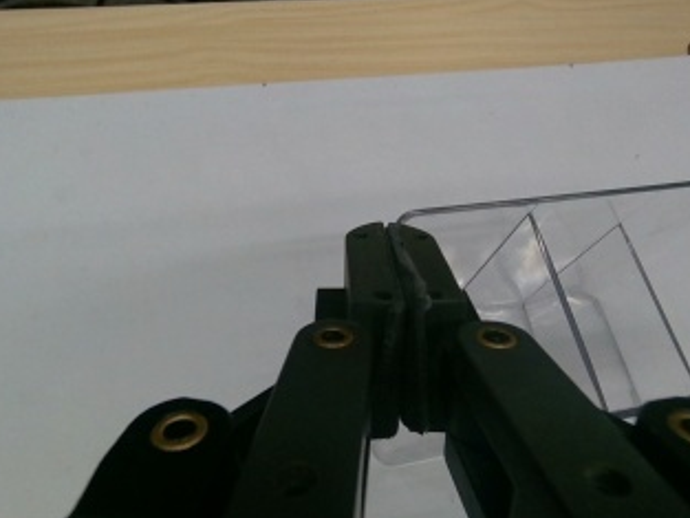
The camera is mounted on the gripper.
> How long would a straight line from pixel (243, 333) to pixel (483, 362) be? Answer in mm. Roughly is fine.
around 160 mm
> Tell which is farther away: pixel (483, 362) or pixel (243, 333).
pixel (243, 333)
> Work out how far pixel (236, 120) is from the camera's viewpoint. Answer in mm. Roughly is fine.
around 265 mm
> Where along the depth axis is pixel (472, 428), counting from the camera? Answer in mm. Roughly is fine.
around 73 mm
> Depth of pixel (67, 219) from the viewer? Answer in mm. Roughly is fine.
around 230 mm
